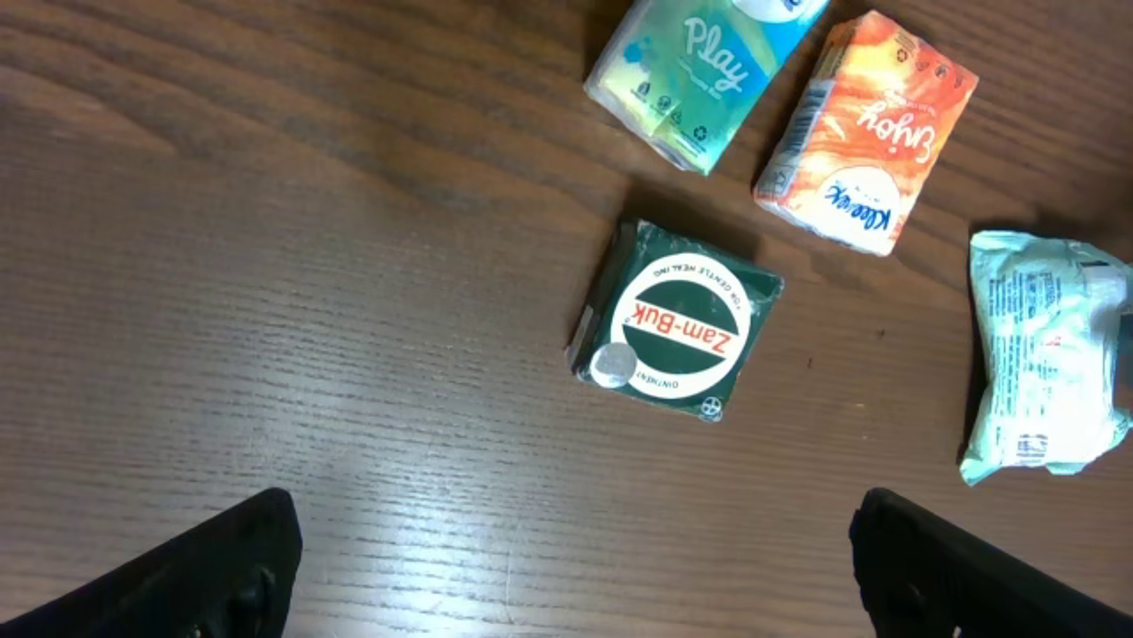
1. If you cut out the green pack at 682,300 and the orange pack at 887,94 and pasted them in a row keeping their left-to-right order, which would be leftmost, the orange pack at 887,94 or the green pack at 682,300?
The green pack.
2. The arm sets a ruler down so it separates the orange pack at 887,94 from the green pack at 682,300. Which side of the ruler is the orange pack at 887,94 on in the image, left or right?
Right.
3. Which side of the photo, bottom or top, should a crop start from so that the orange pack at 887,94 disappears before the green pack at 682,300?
Top.
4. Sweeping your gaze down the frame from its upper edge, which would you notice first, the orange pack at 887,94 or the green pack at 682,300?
The orange pack.
